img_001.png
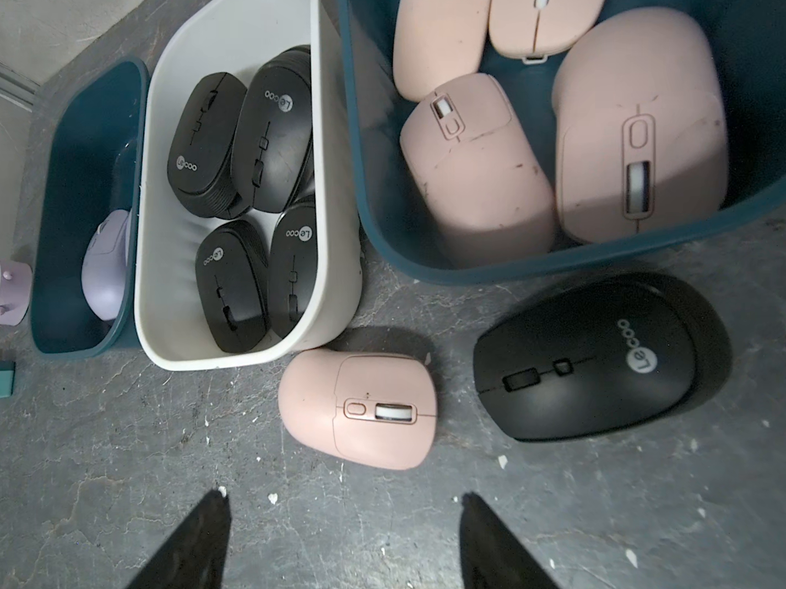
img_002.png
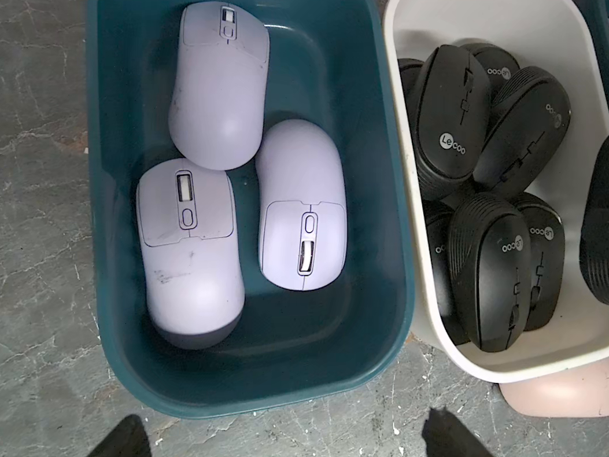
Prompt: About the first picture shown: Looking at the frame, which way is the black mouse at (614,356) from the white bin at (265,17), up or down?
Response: Down

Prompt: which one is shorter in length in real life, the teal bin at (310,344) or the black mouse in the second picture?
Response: The black mouse

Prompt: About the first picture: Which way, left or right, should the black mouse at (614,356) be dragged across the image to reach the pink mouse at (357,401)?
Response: Left

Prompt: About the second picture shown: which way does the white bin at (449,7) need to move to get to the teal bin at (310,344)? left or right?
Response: Left

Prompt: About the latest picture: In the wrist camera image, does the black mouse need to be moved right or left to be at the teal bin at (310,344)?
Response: Left

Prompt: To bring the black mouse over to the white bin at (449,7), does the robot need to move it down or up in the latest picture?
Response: Up

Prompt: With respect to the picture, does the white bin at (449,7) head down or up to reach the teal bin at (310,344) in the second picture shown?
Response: Down

